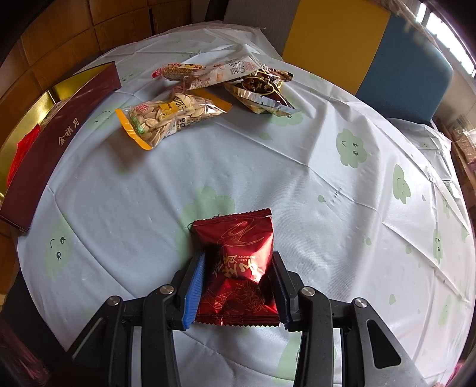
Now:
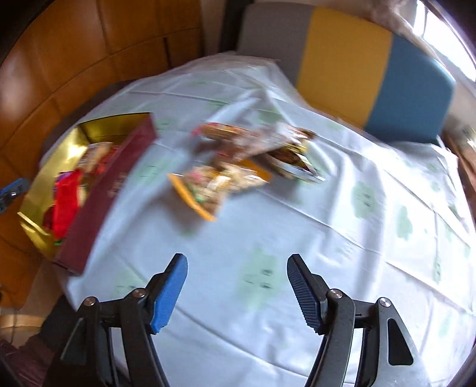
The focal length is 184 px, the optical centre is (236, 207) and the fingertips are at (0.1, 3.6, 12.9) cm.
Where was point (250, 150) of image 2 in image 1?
[208, 79]
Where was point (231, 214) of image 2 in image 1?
[178, 147]
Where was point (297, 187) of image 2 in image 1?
[267, 124]
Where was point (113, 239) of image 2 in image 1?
[56, 189]
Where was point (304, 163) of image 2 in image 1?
[275, 93]
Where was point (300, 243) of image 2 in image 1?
[266, 185]
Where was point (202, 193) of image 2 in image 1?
[145, 123]
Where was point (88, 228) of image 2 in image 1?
[35, 180]
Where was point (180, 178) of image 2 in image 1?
[126, 112]
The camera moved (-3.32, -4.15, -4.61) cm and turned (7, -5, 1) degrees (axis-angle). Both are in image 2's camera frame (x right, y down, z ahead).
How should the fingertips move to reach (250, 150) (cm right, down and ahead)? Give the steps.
Same point in image 1: (208, 79)
Lens distortion: too large to triangulate
Depth: about 21.2 cm
Right of the camera: about 1.6 cm
Down from the camera: about -6.8 cm
Offset = (right, down, depth) - fingertips = (1.6, -6.8, 21.2) - (0.1, 3.6, 12.9) = (1.5, -10.4, 8.3) cm
Would the fingertips close on that exact spot? no
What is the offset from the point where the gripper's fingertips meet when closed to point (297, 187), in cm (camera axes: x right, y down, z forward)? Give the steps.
Same point in image 1: (267, 124)
Lens distortion: too large to triangulate
Depth: about 23.1 cm
Right of the camera: about 8.0 cm
Down from the camera: about -2.6 cm
Offset = (right, down, depth) - fingertips = (8.0, -2.6, 23.1) - (0.1, 3.6, 12.9) = (7.9, -6.2, 10.2) cm
Would the fingertips close on that exact spot? no
